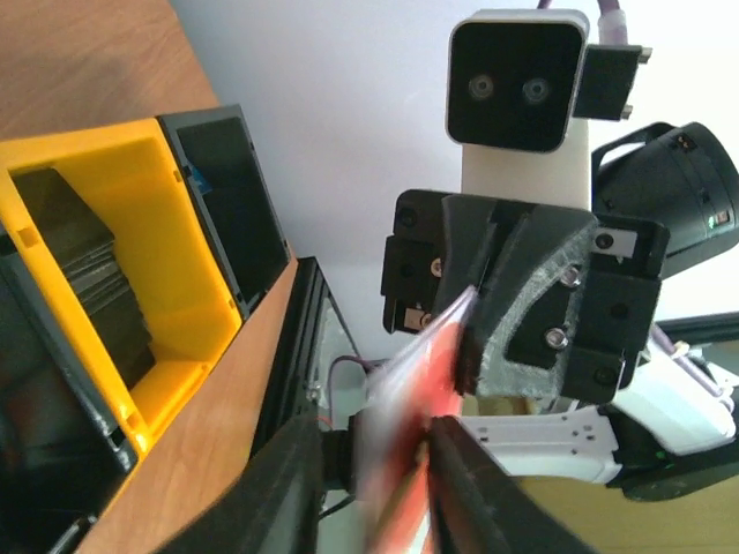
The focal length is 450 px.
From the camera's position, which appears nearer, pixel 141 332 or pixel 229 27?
pixel 141 332

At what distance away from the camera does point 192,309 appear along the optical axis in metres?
0.299

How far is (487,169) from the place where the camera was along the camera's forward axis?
0.171 meters

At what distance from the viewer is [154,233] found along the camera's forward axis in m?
0.280

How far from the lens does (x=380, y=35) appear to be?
495 mm

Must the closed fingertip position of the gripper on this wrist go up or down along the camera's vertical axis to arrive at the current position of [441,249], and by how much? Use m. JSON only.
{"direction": "up", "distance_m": 0.044}

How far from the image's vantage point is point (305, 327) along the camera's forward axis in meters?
0.627

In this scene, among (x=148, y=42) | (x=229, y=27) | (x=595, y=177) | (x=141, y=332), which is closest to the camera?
(x=595, y=177)

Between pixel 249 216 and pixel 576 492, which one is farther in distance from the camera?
pixel 576 492

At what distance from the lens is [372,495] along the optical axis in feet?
0.257

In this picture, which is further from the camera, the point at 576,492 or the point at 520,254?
the point at 576,492

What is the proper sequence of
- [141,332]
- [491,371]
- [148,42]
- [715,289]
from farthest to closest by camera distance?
[715,289], [148,42], [141,332], [491,371]

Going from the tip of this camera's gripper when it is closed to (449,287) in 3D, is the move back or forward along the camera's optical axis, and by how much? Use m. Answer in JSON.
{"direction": "forward", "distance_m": 0.022}

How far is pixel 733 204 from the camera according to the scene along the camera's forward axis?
20.1cm

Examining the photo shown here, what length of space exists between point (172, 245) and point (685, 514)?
146.60 inches

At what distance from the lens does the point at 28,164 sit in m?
0.172

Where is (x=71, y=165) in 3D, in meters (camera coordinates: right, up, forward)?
(-0.175, 0.067, 0.266)

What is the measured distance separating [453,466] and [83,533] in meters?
0.217

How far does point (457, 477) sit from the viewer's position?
0.214 ft

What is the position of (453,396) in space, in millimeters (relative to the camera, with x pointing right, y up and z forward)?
(20, -28, 105)

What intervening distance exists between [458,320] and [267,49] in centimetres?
50.3

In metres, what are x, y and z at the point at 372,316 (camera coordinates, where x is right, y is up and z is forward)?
(0.012, -0.068, 0.800)

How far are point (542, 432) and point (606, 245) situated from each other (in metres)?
0.346

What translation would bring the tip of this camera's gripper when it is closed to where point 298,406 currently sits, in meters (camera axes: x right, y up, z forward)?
(-0.082, -0.120, 0.449)

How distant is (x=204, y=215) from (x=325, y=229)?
0.392 meters

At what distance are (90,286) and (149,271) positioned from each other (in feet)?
0.122

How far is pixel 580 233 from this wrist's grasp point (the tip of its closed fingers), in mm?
91
